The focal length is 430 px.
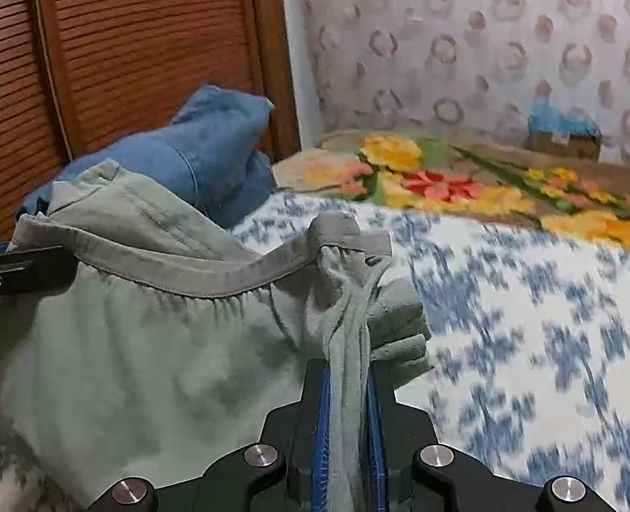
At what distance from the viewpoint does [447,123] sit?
6.545 feet

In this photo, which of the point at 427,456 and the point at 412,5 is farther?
the point at 412,5

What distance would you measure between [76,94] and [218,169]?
0.704 m

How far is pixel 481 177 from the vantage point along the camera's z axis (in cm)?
124.6

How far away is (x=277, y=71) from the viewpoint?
1.625m

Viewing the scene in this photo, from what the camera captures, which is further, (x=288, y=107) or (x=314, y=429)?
(x=288, y=107)

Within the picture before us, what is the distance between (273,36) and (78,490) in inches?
64.59

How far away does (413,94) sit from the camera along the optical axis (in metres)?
2.011

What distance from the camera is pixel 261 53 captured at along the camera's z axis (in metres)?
1.519

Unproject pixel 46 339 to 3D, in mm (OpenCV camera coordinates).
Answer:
(-124, 37, 172)

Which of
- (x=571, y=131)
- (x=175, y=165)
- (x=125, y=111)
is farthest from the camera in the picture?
(x=571, y=131)

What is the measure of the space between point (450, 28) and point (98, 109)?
155.2 centimetres

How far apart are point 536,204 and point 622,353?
0.968 m

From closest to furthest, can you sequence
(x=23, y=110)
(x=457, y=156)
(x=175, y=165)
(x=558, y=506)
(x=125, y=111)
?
(x=558, y=506) → (x=175, y=165) → (x=23, y=110) → (x=125, y=111) → (x=457, y=156)

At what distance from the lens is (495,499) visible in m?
0.062

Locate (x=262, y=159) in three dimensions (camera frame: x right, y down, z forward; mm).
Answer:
(-62, -112, 505)

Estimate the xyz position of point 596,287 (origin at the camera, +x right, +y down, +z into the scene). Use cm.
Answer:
(21.6, 2.3, 28.9)

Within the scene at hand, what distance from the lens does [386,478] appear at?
75 millimetres

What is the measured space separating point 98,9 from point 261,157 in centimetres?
73.7

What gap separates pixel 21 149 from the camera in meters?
0.801

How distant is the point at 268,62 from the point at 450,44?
0.855 m

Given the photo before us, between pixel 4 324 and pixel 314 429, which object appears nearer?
pixel 314 429

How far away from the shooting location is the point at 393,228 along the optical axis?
40.1cm
